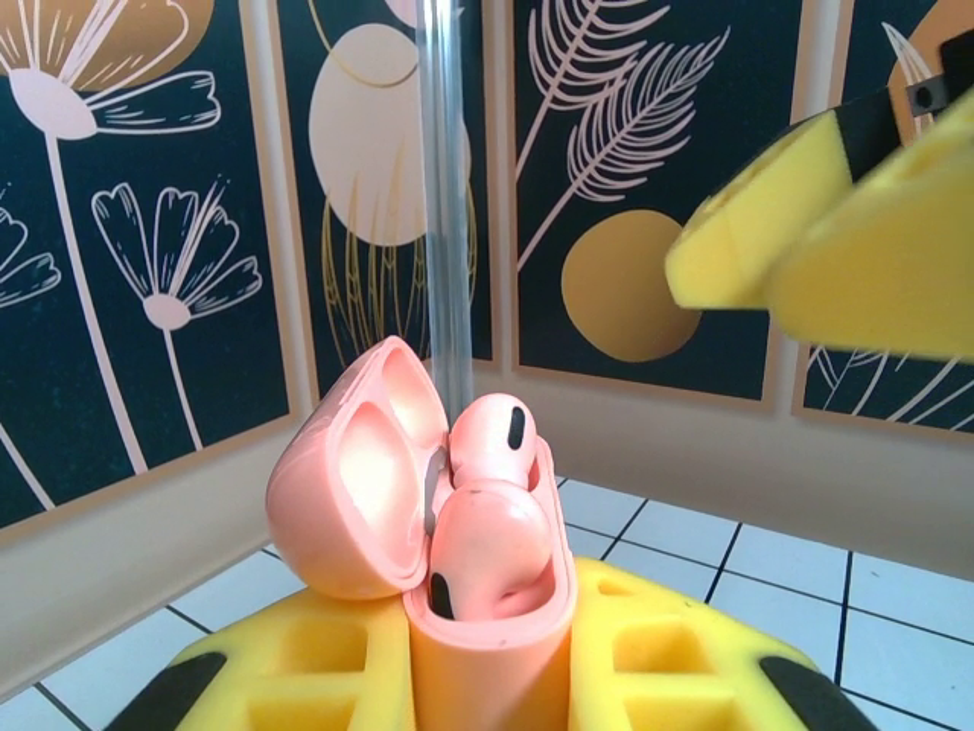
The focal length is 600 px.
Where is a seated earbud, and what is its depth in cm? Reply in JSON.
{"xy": [495, 433], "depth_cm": 9.9}
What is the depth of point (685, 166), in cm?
64.3
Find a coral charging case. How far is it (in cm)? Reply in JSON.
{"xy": [346, 491], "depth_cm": 6.4}
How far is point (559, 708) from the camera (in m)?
0.069
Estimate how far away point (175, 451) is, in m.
0.549
